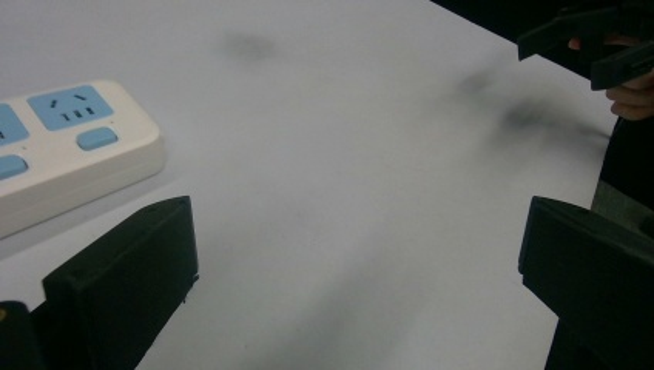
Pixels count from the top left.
Of the spot at pixel x=363, y=298 and the spot at pixel x=593, y=310, the one nearer the lens is the spot at pixel x=593, y=310.
The range from the camera to the spot at pixel x=448, y=233 is 241 millimetres.
Relative to the camera, the spot at pixel x=552, y=182 sits at a depth of 312 millimetres.
